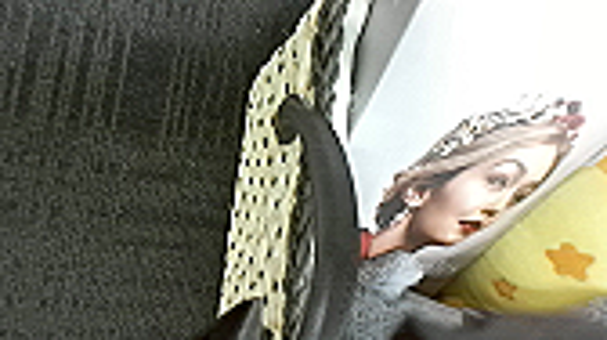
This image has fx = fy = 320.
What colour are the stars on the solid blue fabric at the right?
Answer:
The fabric at the right is yellow rather than blue, and its stars are orange.
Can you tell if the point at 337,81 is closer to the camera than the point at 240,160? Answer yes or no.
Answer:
Yes
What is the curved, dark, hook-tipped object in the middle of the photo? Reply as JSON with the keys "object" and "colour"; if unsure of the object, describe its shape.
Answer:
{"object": "curved hook-shaped piece", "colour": "black"}
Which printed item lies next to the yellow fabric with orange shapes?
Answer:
the picture of a woman
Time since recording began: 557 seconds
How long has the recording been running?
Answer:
557 seconds
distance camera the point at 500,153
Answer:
18.5 cm
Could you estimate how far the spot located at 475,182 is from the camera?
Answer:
20.0 cm
